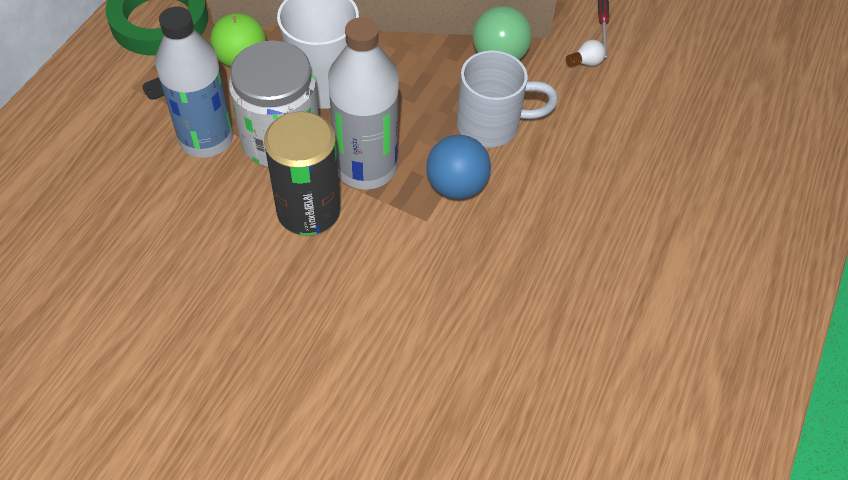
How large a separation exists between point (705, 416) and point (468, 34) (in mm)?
522

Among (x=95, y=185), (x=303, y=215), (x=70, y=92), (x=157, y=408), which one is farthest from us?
(x=70, y=92)

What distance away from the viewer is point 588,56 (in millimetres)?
1063

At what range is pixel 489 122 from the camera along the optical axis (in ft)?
3.210

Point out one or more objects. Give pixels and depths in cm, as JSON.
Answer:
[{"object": "bottle", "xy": [364, 108], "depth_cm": 86.9}, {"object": "screwdriver", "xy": [603, 19], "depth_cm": 111.2}]

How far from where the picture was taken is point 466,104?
975mm

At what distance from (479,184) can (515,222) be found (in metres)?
0.059

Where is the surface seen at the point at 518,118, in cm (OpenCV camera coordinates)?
(10.2, -13.1, 100.0)

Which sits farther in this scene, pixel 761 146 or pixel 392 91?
pixel 761 146

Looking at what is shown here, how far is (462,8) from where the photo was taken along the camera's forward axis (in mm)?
1071

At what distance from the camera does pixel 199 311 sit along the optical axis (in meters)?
0.892

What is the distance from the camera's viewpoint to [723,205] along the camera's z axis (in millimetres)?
981

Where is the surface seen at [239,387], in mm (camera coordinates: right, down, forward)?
(-169, 135, 851)

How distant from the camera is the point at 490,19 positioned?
1032mm

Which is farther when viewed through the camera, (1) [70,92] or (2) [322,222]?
(1) [70,92]

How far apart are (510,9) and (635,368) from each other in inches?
16.79

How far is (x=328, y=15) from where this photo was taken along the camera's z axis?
1.004 meters

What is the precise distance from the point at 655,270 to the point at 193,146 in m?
0.496
